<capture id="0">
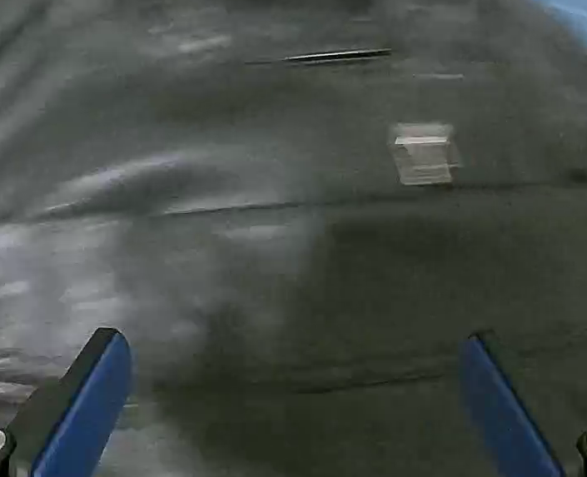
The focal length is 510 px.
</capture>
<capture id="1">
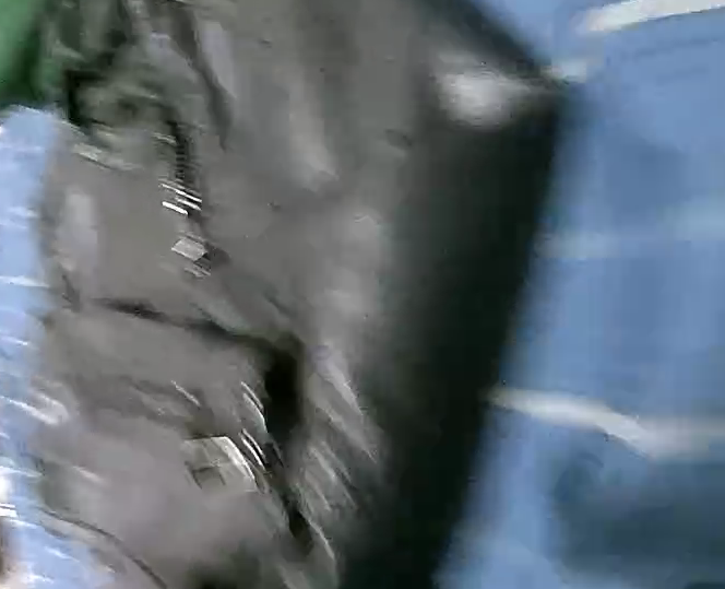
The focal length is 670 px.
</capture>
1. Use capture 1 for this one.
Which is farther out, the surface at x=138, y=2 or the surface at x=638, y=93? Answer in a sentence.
Between the surface at x=138, y=2 and the surface at x=638, y=93, the object deeper in the scene is the surface at x=138, y=2.
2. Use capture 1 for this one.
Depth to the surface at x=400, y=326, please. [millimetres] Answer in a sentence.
In camera coordinates, the surface at x=400, y=326 has a depth of 147 millimeters.
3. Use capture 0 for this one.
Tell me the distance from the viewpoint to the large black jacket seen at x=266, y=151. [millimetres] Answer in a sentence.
From where the picture was taken, the large black jacket seen at x=266, y=151 is about 193 millimeters away.
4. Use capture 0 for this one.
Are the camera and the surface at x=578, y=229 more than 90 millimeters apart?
Yes.
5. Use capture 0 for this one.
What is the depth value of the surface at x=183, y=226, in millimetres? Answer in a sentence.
The surface at x=183, y=226 lies at roughly 180 millimeters from the camera.
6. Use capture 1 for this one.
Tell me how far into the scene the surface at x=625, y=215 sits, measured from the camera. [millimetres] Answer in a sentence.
The surface at x=625, y=215 appears at a camera distance of 114 millimeters.
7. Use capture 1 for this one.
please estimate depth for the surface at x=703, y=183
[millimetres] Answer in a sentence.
The photo places the surface at x=703, y=183 at a depth of 100 millimeters.
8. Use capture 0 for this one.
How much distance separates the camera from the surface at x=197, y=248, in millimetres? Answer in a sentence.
Along the camera's viewing axis, the surface at x=197, y=248 is 179 millimeters out.
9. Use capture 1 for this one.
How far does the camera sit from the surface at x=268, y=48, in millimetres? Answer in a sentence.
In camera coordinates, the surface at x=268, y=48 has a depth of 186 millimeters.
